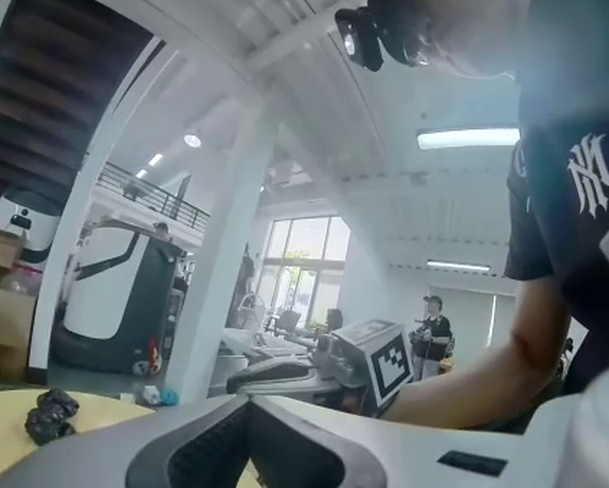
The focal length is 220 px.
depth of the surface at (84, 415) 0.6ft
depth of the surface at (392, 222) 12.0ft
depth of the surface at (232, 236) 4.4ft
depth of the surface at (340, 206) 10.2ft
